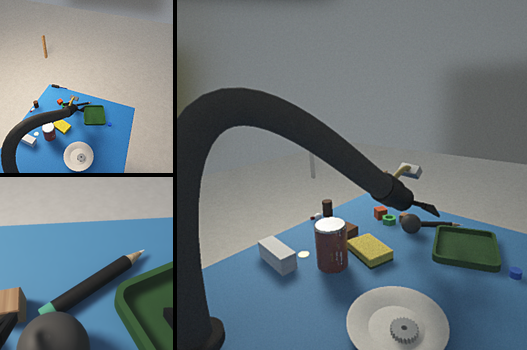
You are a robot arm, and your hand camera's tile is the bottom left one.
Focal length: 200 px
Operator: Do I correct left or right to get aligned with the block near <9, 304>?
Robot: Hmm, left.
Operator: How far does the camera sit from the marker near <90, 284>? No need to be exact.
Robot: Roughly 21 cm.
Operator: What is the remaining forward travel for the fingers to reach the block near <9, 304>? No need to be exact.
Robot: 5 cm or so.
